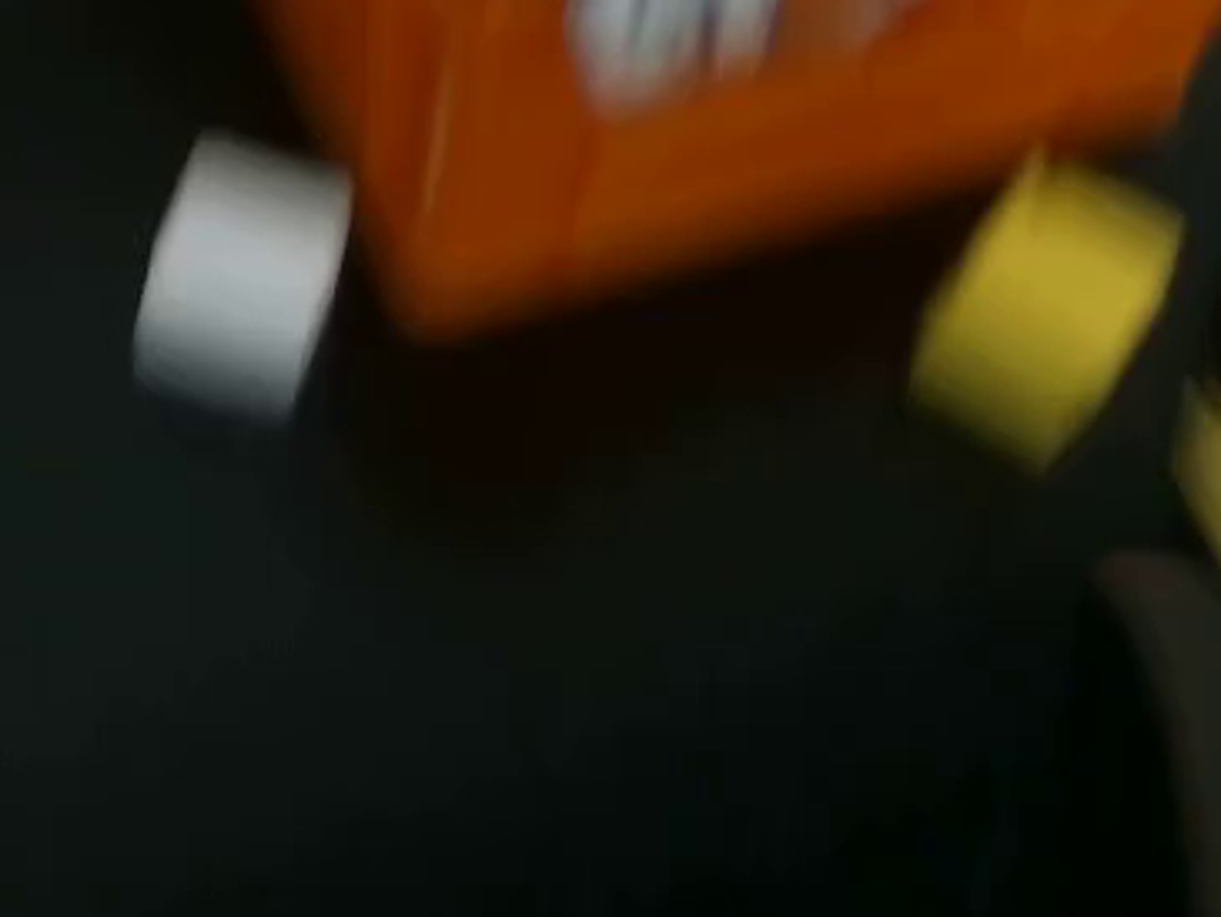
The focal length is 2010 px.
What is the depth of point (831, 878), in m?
0.42
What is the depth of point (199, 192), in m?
0.49
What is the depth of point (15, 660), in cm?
43.4
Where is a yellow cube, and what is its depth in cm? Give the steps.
Position in the image: (1038, 326)
Endpoints: (967, 254), (1128, 356)
Size in the image = √((1128 - 967)² + (356 - 254)²) = 191 px
Real size ≈ 4.2 cm
Distance = focal length · real size / size in the image = 2010 · 4.2 / 191 = 44.2 cm
